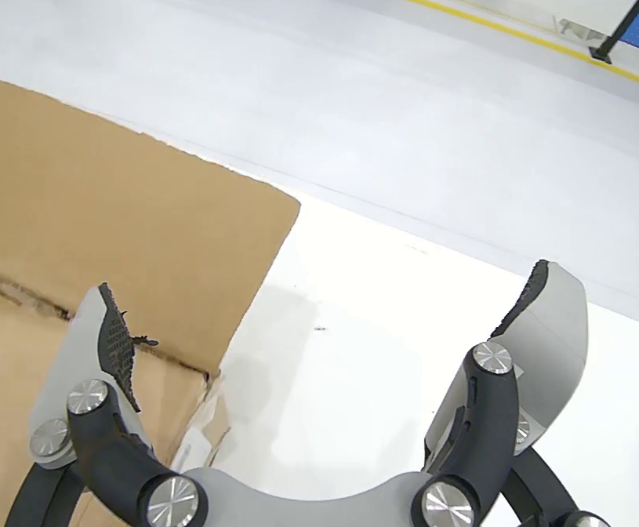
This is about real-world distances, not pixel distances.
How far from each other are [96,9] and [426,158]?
1.608 meters

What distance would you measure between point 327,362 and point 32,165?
0.253 meters

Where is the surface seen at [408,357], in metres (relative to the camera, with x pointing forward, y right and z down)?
(0.350, 0.076, 0.089)

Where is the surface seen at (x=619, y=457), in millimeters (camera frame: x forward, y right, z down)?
(332, 274, 180)

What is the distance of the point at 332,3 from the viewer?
1.940 meters

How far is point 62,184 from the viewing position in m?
0.198

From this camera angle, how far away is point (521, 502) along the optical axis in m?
0.083

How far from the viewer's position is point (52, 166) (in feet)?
0.669

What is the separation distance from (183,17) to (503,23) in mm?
1823

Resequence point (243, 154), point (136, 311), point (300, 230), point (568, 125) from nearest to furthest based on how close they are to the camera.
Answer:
point (136, 311) → point (300, 230) → point (243, 154) → point (568, 125)

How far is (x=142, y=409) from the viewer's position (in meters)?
0.152

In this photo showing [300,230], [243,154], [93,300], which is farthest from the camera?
[243,154]

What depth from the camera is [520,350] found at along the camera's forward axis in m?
0.085

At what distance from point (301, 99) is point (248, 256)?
4.778 feet

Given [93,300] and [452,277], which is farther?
[452,277]

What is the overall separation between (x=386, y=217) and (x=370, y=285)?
0.903m

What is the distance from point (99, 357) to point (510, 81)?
7.259 ft

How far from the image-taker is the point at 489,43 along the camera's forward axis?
2.007 m

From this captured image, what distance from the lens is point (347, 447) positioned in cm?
30.3

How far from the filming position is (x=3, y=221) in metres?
0.181

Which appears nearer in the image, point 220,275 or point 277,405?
point 220,275

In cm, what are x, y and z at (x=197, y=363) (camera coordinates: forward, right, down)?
(16.1, -5.5, 4.3)

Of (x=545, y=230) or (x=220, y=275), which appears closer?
(x=220, y=275)
